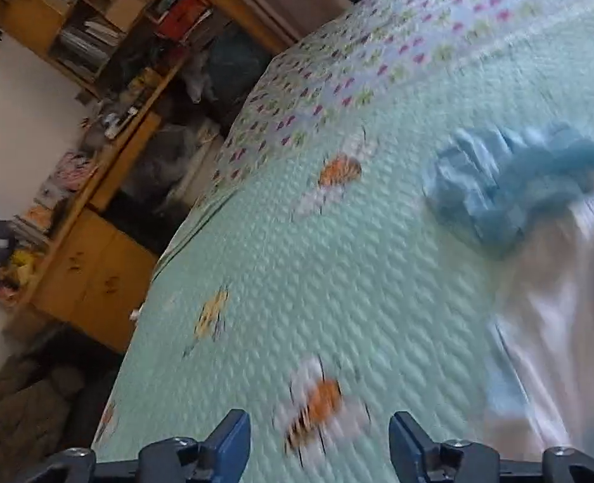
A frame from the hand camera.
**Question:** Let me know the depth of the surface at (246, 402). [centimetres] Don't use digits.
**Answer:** Fifty-six centimetres

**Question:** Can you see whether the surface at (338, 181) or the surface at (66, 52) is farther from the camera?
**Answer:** The surface at (66, 52)

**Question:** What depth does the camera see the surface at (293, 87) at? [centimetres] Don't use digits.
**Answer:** One hundred twenty-six centimetres

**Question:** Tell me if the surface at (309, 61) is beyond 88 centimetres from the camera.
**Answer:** Yes

